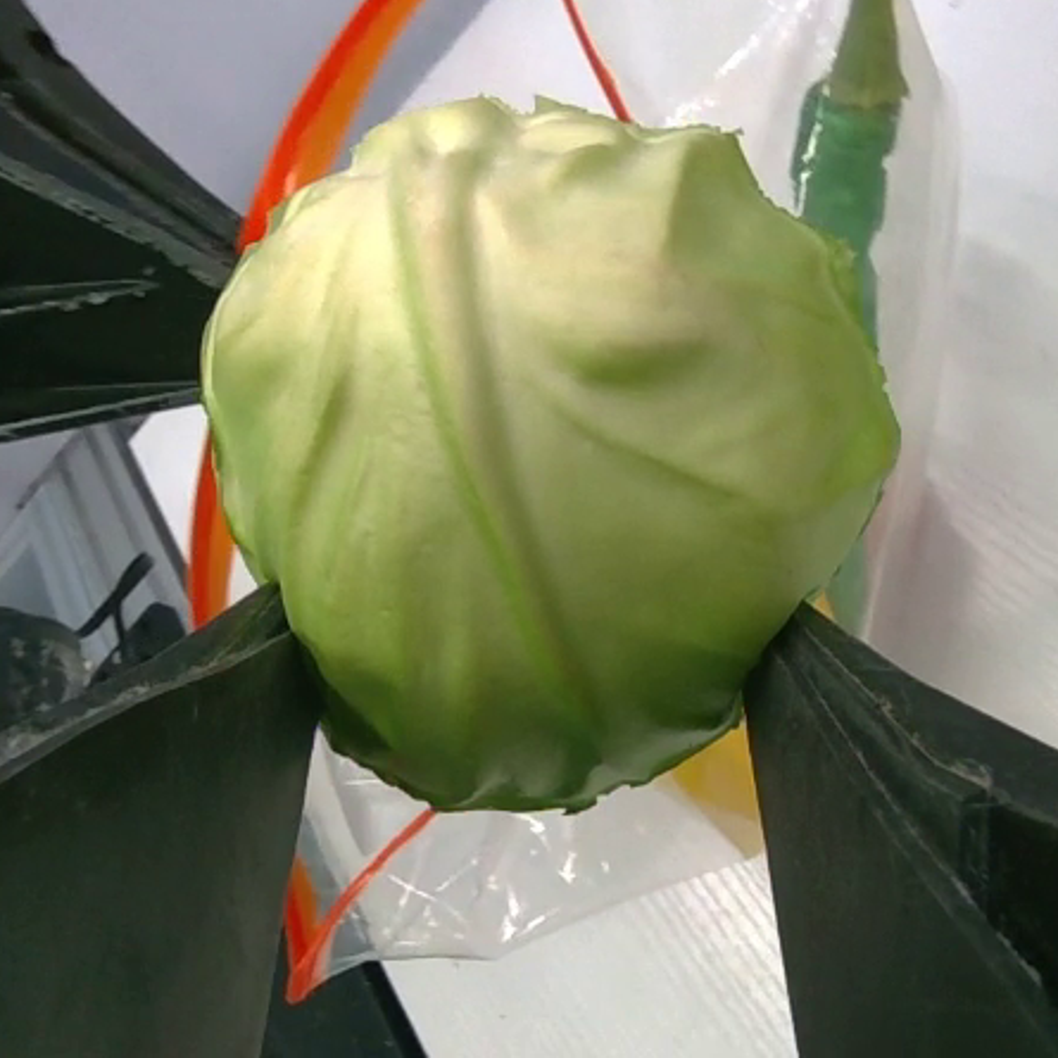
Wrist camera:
Compared to 40 mm, is the cabbage wider? Return a boolean. -> true
